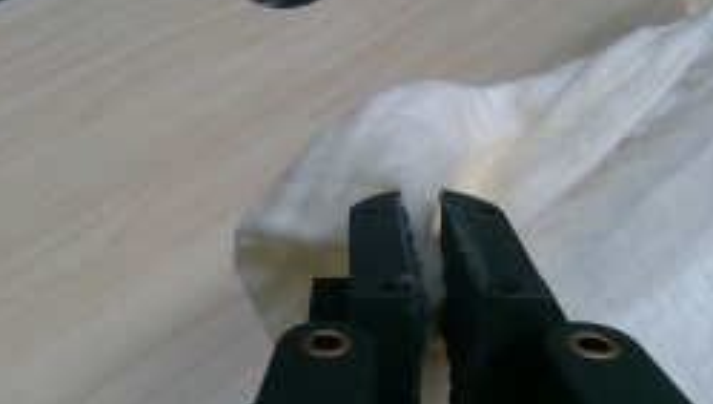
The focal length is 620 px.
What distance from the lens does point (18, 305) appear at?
22.2cm

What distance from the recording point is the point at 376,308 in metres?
0.075

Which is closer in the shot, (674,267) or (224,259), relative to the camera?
(674,267)

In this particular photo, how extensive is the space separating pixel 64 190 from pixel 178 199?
0.155ft

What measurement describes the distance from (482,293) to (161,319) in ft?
0.550

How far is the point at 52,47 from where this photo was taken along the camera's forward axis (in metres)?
0.312

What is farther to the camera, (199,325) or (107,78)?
(107,78)

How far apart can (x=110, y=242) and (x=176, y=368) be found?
61 millimetres

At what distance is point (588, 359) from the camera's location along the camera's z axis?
0.219 feet

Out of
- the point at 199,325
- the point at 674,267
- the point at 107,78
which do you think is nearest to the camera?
the point at 674,267

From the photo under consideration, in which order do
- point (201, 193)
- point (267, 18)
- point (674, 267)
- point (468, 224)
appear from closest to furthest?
1. point (468, 224)
2. point (674, 267)
3. point (201, 193)
4. point (267, 18)

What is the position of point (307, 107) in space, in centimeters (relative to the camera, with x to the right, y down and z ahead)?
(-2.2, -4.4, 28.8)

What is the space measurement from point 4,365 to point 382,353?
0.182 m

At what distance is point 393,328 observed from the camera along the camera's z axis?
0.075m

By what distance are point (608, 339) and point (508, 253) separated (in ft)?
0.061

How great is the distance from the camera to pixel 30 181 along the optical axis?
0.843 ft

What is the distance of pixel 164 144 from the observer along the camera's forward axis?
0.891ft

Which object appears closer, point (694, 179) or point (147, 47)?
point (694, 179)

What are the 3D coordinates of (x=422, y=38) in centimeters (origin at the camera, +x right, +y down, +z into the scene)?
(3.4, -8.5, 32.3)

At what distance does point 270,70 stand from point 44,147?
107 millimetres

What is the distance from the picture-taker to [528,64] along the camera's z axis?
0.312m

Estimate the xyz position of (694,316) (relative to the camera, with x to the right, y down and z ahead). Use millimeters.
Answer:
(106, 36, 191)

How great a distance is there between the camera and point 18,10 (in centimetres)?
32.9
